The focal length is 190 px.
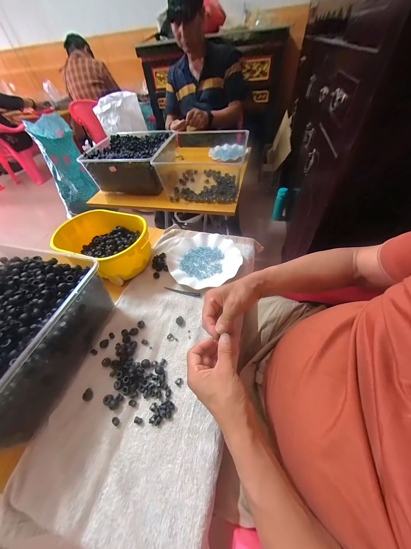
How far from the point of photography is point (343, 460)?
0.20 meters

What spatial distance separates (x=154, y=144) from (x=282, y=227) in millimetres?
1011

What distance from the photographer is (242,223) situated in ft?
4.56

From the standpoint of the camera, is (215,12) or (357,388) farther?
(215,12)

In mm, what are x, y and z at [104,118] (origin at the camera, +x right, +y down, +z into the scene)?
(-601, -922, 1157)

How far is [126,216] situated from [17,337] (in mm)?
334

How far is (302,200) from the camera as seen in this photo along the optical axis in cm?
127.1

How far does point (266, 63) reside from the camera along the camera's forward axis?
1227 mm

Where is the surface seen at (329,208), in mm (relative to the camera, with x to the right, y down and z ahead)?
(367, -196, 577)

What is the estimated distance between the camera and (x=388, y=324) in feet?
0.73

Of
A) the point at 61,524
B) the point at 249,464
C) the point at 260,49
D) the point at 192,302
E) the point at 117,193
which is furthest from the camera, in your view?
the point at 260,49

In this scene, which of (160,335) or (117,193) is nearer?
(160,335)

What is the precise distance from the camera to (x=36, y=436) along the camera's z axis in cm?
31.0

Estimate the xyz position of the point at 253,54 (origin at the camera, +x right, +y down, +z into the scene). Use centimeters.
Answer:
(29.5, -133.6, 118.7)

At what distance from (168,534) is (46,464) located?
0.658 ft

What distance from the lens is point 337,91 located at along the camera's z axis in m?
0.51

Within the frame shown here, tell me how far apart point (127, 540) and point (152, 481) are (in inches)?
2.17

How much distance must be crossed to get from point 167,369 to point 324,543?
26.9cm

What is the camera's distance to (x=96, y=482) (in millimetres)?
274

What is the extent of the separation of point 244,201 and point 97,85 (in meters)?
1.35

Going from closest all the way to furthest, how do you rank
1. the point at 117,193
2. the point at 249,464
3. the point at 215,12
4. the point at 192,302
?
the point at 249,464 < the point at 192,302 < the point at 117,193 < the point at 215,12

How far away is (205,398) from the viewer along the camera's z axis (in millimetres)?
264

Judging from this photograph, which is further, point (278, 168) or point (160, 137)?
point (278, 168)
